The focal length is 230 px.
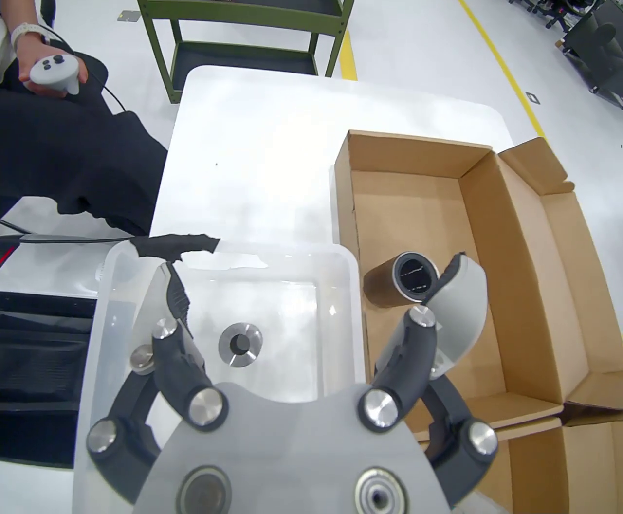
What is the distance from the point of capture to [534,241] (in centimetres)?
27.8

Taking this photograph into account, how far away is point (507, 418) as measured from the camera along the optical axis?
0.196 m

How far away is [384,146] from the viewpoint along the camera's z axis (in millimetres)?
297

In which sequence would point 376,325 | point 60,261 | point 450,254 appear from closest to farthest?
point 376,325 → point 450,254 → point 60,261

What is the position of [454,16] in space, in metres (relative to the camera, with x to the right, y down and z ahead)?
(1.250, -1.885, 1.732)

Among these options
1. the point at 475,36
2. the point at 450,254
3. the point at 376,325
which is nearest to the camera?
the point at 376,325

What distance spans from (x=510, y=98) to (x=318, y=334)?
84.27 inches

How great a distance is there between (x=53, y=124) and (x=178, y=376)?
39.3 centimetres

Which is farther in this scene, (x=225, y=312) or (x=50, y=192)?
(x=50, y=192)

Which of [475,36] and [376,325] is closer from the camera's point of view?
[376,325]

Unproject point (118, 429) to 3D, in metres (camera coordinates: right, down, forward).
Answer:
(-0.055, 0.055, 0.064)

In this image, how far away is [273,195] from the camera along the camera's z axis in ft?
1.033

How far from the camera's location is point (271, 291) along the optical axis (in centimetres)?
27.3

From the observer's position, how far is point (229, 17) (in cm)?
68.9

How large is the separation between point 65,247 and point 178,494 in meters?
0.637

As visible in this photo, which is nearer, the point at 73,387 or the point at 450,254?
the point at 450,254

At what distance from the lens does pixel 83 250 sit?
0.466 meters

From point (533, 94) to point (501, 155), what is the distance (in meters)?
2.114

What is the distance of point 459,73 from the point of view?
144.4 cm

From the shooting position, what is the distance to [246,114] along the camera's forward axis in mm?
355

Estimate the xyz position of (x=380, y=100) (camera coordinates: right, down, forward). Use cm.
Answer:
(13.6, -25.5, 40.0)

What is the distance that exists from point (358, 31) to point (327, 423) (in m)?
2.008

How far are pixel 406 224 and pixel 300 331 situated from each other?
0.204 m
